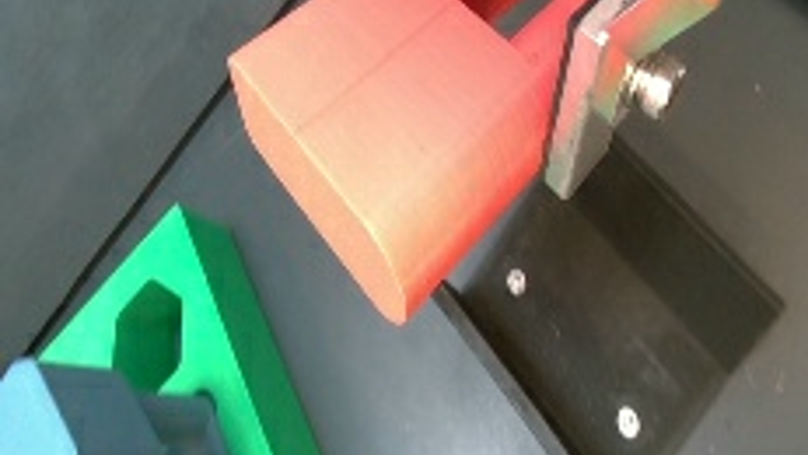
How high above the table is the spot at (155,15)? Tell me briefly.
The spot at (155,15) is 2.0 in above the table.
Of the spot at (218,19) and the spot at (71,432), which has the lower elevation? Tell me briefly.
The one that's lower is the spot at (218,19).
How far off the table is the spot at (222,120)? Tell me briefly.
The spot at (222,120) is 0.0 in above the table.
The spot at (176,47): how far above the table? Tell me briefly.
Relative to the table, the height of the spot at (176,47) is 1.4 in.
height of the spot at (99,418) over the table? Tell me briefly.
The spot at (99,418) is 5.3 in above the table.
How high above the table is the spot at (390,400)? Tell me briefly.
Measured up from the table, the spot at (390,400) is at 0.0 in.
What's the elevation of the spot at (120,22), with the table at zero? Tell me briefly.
The spot at (120,22) is 2.3 in above the table.
